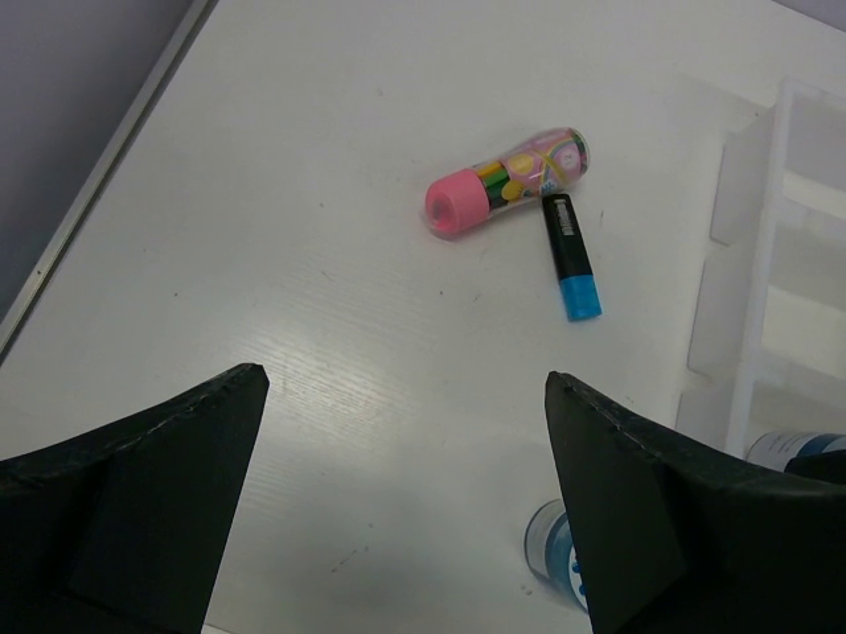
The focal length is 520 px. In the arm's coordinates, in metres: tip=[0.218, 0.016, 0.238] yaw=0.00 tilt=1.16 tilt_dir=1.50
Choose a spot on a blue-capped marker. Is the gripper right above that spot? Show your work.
Blue-capped marker: pixel (574, 270)
Going straight down, the gripper lands at: (361, 430)
Offset right in the image ≈ 0.159 m
Offset up in the image ≈ 0.124 m
Image right, in the arm's axes = (cos(yaw), sin(yaw)) = (cos(0.00), sin(0.00)) = (1.000, 0.000)
Image up, in the arm's axes = (-sin(yaw), cos(yaw)) = (0.000, 1.000)
Move = offset right × image right + offset up × image up = 0.159 × (1.000, 0.000) + 0.124 × (0.000, 1.000) = (0.159, 0.124) m
Target = tip + move = (0.218, 0.016) + (0.159, 0.124) = (0.377, 0.140) m
Length of the move = √(0.159² + 0.124²) = 0.202 m
Lined up (within 0.02 m)? 0.202 ≥ 0.02, so no
